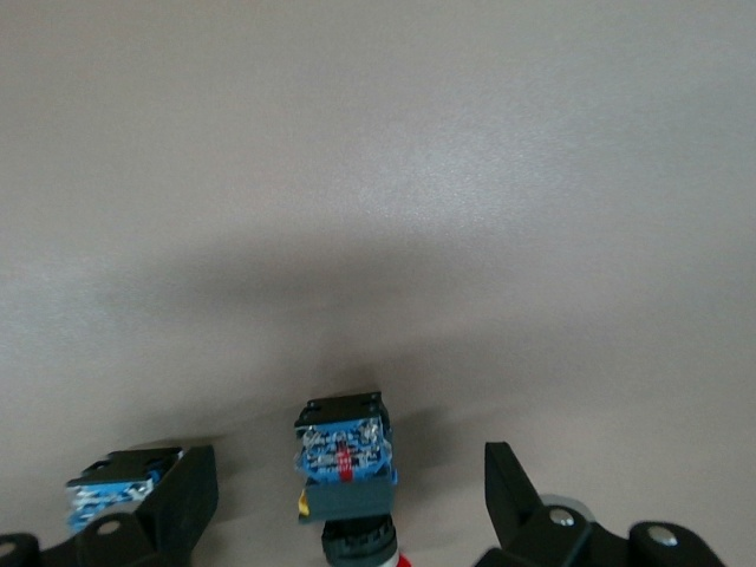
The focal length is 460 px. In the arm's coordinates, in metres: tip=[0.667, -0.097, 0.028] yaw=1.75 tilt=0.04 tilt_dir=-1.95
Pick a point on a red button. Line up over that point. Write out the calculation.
Red button: pixel (345, 474)
Where the gripper would land: (353, 439)
Error right in the picture ≈ -0.003 m
Error up in the picture ≈ -0.015 m
Picture right, in the arm's axes = (cos(yaw), sin(yaw)) = (cos(1.75), sin(1.75)) = (-0.178, 0.984)
Picture up, in the arm's axes = (-sin(yaw), cos(yaw)) = (-0.984, -0.178)
Move = error right × picture right + error up × picture up = -0.003 × (-0.178, 0.984) + (-0.015) × (-0.984, -0.178) = (0.015, 0.000) m
Target = tip + move = (0.667, -0.097) + (0.015, 0.000) = (0.682, -0.097) m
Length of the move = √(0.015² + 0.000²) = 0.015 m
Already lined up (within 0.02 m)? 0.015 < 0.02, so yes
